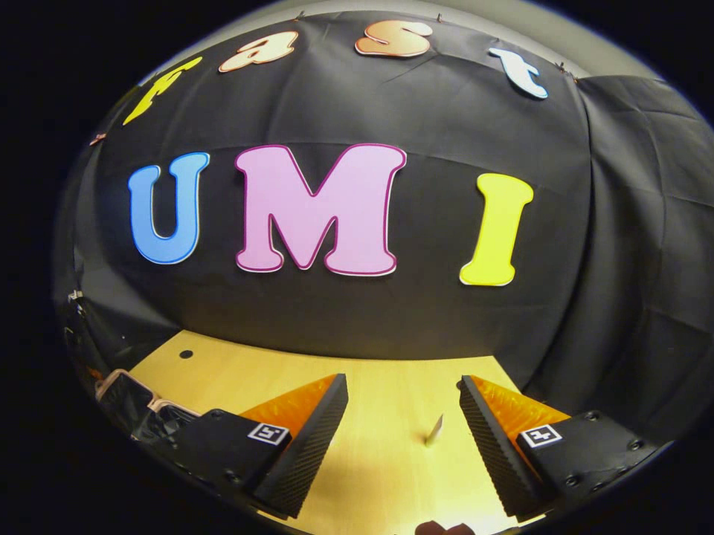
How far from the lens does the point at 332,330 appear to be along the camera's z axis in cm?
56.9

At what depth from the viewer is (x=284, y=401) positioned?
10.6 centimetres

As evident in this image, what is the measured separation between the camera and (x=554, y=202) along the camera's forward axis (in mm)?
449

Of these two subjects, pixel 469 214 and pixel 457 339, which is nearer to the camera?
pixel 469 214

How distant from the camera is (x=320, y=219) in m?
0.468

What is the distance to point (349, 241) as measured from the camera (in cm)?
48.2

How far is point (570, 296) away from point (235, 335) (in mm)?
1043

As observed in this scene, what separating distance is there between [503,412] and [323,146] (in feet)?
1.719

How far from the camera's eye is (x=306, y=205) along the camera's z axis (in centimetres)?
46.0

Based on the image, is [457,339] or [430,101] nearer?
[430,101]

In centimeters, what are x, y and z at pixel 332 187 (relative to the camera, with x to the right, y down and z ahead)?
(-5.3, -18.0, 44.9)

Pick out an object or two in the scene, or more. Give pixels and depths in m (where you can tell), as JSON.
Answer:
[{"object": "bare table", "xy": [385, 461]}, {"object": "suitcase", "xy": [126, 397]}, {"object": "small pale tag", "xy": [435, 429], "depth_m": 0.309}]

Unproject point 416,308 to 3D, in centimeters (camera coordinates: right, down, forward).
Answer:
(13.8, 11.1, 53.8)

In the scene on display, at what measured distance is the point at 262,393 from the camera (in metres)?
0.476

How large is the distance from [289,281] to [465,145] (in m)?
0.525

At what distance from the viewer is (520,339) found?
22.60 inches

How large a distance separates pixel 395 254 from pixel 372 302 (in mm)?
135
